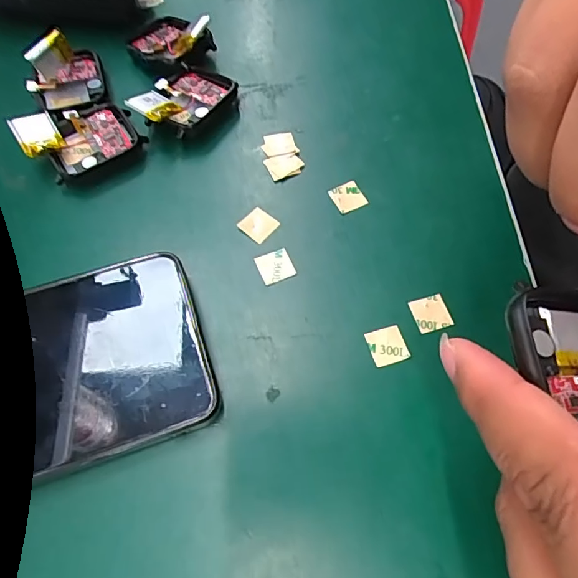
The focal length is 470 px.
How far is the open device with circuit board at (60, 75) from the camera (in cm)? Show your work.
Edge pixels: (56, 27), (56, 112)
Actual size ≈ 4.4 cm
Size in pixels = 112 − 27 = 85 px
Distance = focal length × actual size / size in pixels = 470 × 4.4 / 85 = 24.3 cm
